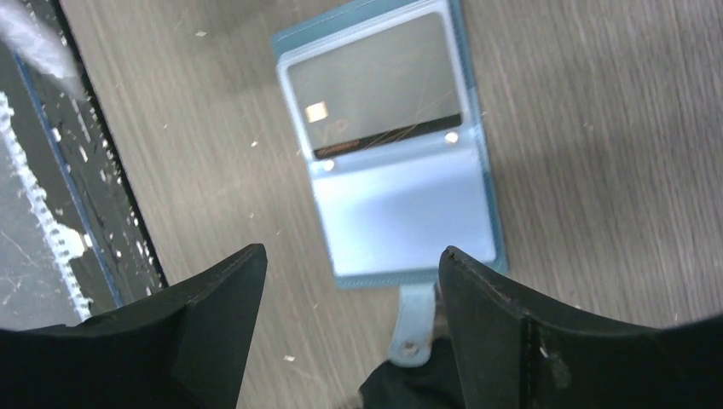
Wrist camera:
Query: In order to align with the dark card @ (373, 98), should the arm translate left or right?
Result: Right.
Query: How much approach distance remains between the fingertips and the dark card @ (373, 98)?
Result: Approximately 8.4 cm.
